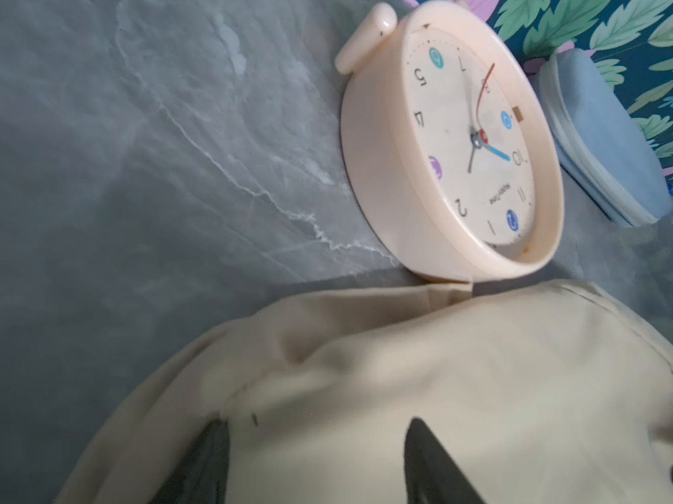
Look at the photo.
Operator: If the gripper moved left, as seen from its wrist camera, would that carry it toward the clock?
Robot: no
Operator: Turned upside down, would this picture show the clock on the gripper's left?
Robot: yes
